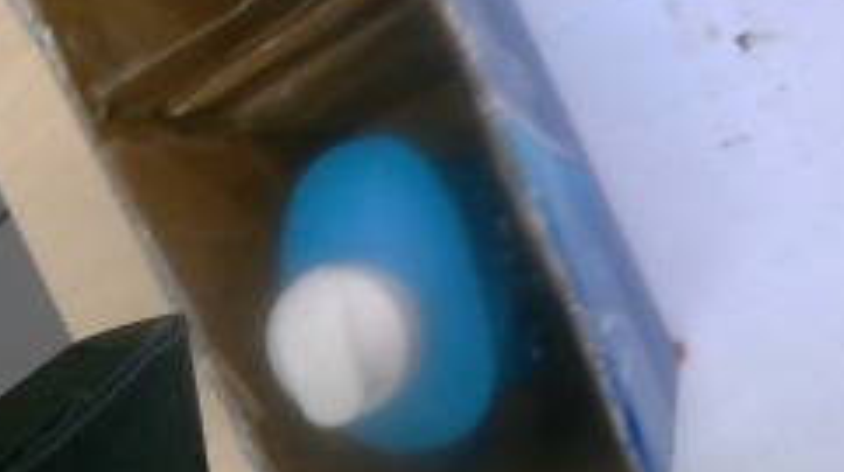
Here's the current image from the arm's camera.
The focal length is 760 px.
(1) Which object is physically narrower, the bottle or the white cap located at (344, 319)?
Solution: the white cap
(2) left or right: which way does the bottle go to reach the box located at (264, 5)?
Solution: left
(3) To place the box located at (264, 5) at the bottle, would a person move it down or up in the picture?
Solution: down
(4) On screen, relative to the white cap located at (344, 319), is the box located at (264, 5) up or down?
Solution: up
